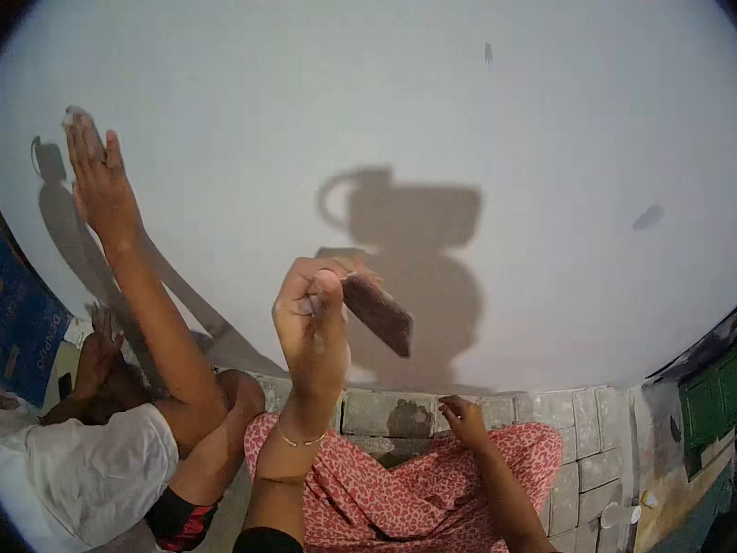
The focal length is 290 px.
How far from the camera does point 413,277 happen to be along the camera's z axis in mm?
321

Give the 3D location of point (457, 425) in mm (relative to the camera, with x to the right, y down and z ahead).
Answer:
(165, 280, 463)

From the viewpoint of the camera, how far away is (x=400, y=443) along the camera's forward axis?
56.6 cm

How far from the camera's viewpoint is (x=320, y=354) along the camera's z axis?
0.643 feet

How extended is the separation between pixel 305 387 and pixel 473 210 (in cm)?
20.7

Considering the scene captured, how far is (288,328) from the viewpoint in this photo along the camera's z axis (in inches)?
7.90

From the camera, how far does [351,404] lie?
619 mm

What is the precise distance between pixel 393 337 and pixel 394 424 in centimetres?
47.4

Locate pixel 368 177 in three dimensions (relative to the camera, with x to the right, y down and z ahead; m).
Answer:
(0.000, -0.082, 0.229)

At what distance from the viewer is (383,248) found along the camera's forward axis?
0.287 meters

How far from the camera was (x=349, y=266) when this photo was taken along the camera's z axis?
0.192 meters

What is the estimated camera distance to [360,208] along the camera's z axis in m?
0.250

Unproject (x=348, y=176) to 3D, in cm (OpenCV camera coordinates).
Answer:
(-1.7, -8.4, 23.0)

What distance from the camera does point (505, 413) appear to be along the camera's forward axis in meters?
0.610
